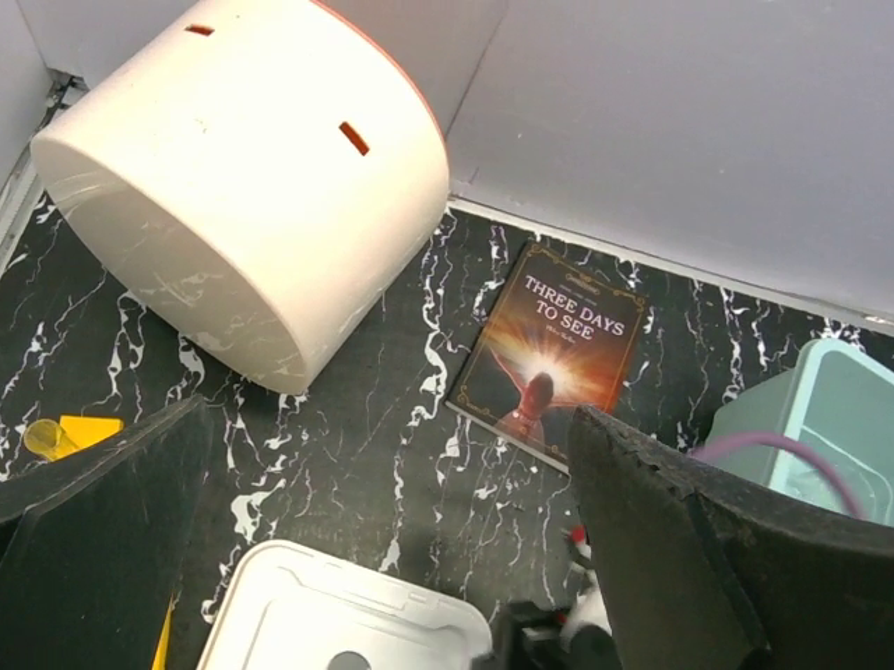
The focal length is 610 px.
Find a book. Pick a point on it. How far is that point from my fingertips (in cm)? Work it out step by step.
Where the fingertips would meet: at (384, 412), depth: about 14.9 cm
Book: at (551, 355), depth: about 59.3 cm
Ahead = object depth - fingertip depth = 59.3 - 14.9 = 44.4 cm
Right of the fingertips: about 15.6 cm
Down from the fingertips: about -0.4 cm
Straight-line distance = sqrt(ahead^2 + right^2 + down^2) = sqrt(44.4^2 + 15.6^2 + (-0.4)^2) = 47.1 cm
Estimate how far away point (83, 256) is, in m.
0.54
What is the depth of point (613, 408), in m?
0.57
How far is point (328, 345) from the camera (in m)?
0.40
